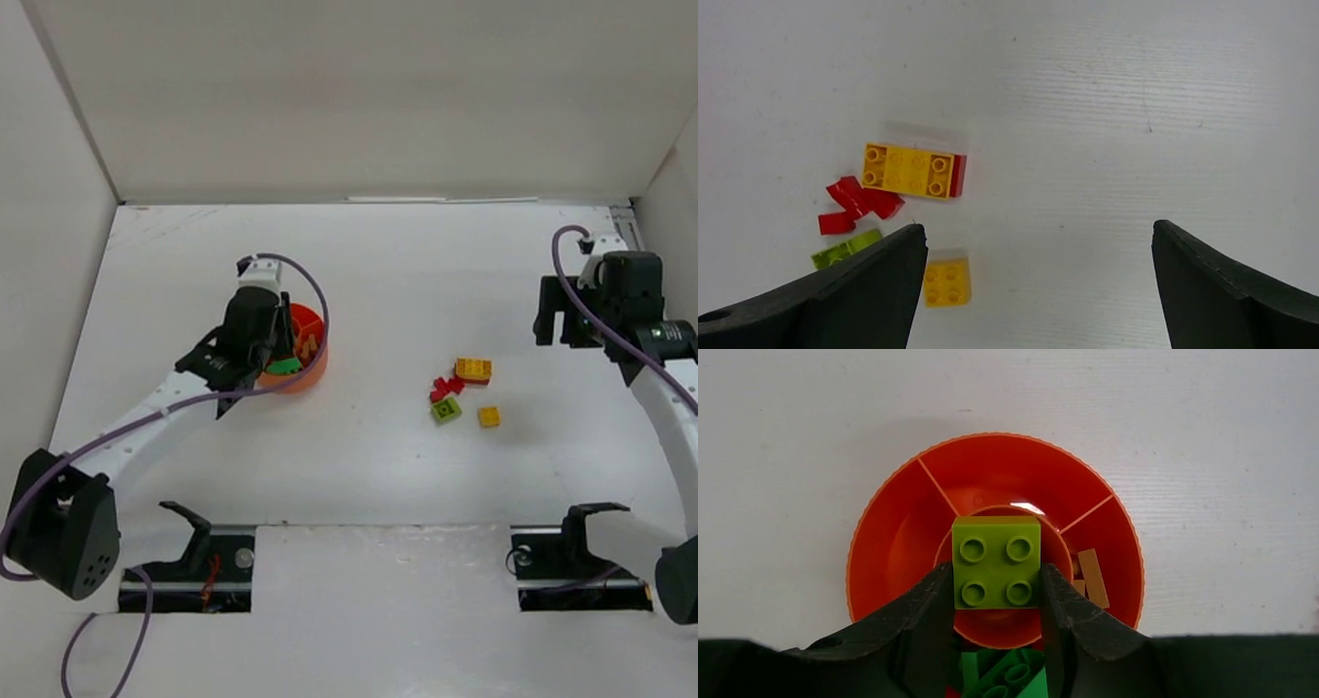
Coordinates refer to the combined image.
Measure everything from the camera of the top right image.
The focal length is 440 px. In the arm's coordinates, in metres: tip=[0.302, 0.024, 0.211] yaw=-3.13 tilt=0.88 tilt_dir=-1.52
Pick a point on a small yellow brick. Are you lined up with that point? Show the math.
Small yellow brick: at (946, 280)
Spot straight below the gripper: (1063, 203)
Gap right in the image ≈ -0.087 m
Gap up in the image ≈ -0.056 m
Image right, in the arm's axes = (cos(yaw), sin(yaw)) = (cos(-3.13), sin(-3.13)) = (-1.000, -0.012)
Image up, in the arm's axes = (-sin(yaw), cos(yaw)) = (0.012, -1.000)
Move = gap right · image right + gap up · image up = -0.087 · (-1.000, -0.012) + (-0.056) · (0.012, -1.000) = (0.086, 0.057) m
Goal = tip + move = (0.302, 0.024) + (0.086, 0.057) = (0.388, 0.081) m
Length of the move = √(0.086² + 0.057²) = 0.103 m
Lined up (within 0.02 m)? 0.103 ≥ 0.02, so no
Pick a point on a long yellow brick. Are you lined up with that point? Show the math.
Long yellow brick: at (907, 170)
Spot straight below the gripper: (1063, 203)
Gap right in the image ≈ -0.105 m
Gap up in the image ≈ 0.026 m
Image right, in the arm's axes = (cos(yaw), sin(yaw)) = (cos(-3.13), sin(-3.13)) = (-1.000, -0.012)
Image up, in the arm's axes = (-sin(yaw), cos(yaw)) = (0.012, -1.000)
Move = gap right · image right + gap up · image up = -0.105 · (-1.000, -0.012) + 0.026 · (0.012, -1.000) = (0.105, -0.025) m
Goal = tip + move = (0.302, 0.024) + (0.105, -0.025) = (0.407, -0.001) m
Length of the move = √(0.105² + (-0.025)²) = 0.108 m
Lined up (within 0.02 m)? 0.108 ≥ 0.02, so no
